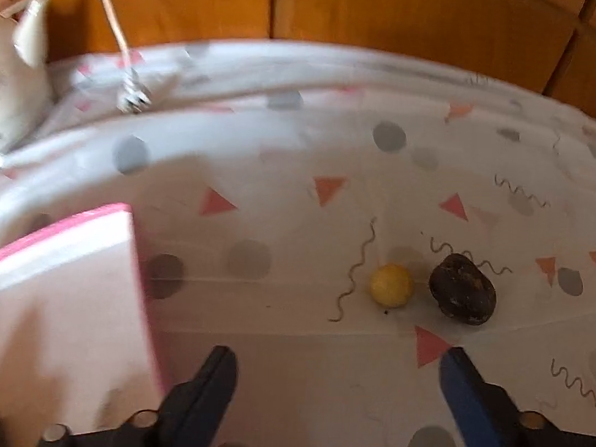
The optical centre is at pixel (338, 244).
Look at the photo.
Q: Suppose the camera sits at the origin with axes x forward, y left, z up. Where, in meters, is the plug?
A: (0.248, 0.193, 0.153)
